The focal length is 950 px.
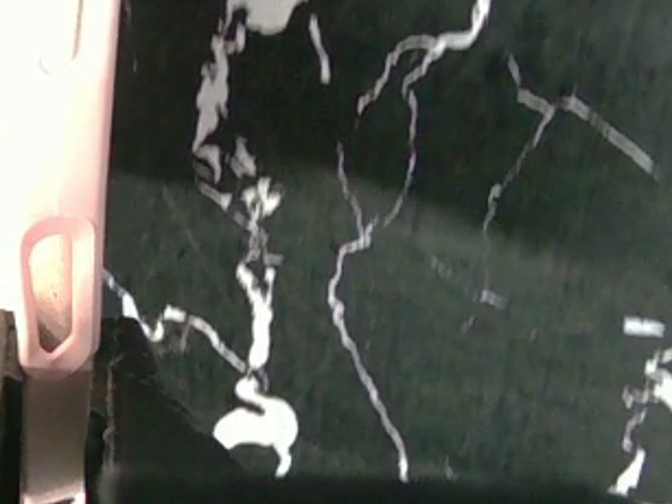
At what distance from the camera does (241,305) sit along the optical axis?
0.207m

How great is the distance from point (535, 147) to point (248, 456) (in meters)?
0.104

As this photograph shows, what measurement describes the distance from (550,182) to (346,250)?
0.133 feet

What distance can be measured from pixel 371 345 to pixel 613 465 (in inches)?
1.97

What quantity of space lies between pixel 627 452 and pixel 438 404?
1.37 inches

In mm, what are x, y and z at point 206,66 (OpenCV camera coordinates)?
(-25, -35, 181)

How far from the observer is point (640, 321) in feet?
0.595

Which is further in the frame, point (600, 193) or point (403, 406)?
point (403, 406)

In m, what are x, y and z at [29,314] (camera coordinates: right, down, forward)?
(-0.038, 0.008, 0.113)

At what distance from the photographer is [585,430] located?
0.196 meters

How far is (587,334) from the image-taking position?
0.186m

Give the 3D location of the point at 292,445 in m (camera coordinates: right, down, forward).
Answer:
(-0.011, 0.044, 0.223)

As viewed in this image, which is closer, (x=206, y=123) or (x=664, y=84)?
(x=664, y=84)

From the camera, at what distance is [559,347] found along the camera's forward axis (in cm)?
18.9

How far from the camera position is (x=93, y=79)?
9.6cm

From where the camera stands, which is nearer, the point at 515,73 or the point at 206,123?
the point at 515,73

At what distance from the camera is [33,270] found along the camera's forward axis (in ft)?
0.357

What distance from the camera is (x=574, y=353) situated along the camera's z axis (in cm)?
18.9

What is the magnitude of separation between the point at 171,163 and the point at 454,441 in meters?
0.082

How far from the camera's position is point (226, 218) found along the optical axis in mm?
197

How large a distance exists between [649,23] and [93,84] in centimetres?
9.4
